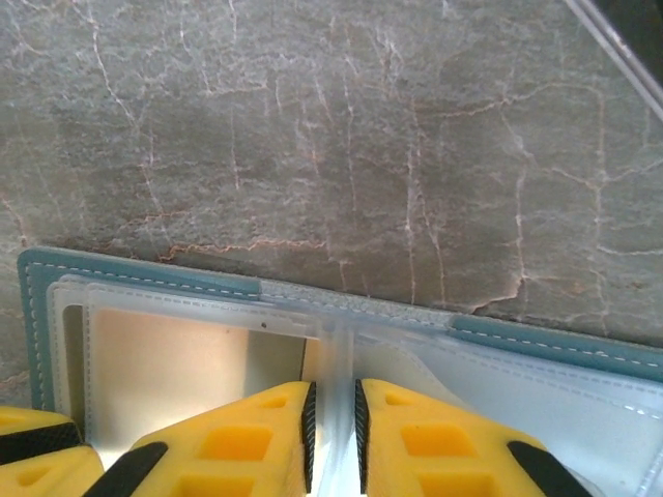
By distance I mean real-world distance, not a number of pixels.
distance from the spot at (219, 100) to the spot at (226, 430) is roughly 6.3 cm
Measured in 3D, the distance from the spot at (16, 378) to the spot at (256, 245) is 8.5 cm.
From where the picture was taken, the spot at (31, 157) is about 9.4 cm away.
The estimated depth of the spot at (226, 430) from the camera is 7.0 cm.
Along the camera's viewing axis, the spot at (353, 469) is 9.4 cm out.
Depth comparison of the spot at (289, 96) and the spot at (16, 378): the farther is the spot at (16, 378).
